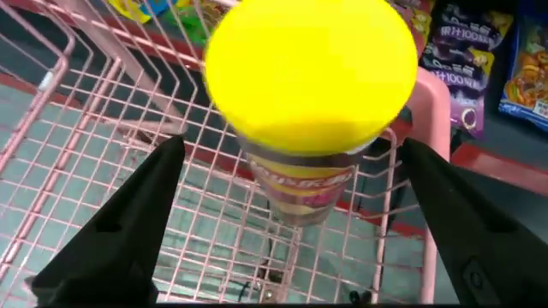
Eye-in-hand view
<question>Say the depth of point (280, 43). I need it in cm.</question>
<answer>7.6 cm</answer>
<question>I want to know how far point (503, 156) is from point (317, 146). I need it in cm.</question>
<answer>47.4 cm</answer>
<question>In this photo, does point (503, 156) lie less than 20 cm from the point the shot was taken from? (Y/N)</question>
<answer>N</answer>
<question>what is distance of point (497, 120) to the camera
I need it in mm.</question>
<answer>416 mm</answer>
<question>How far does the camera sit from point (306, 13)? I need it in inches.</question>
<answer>3.1 in</answer>
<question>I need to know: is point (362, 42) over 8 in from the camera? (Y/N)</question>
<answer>N</answer>
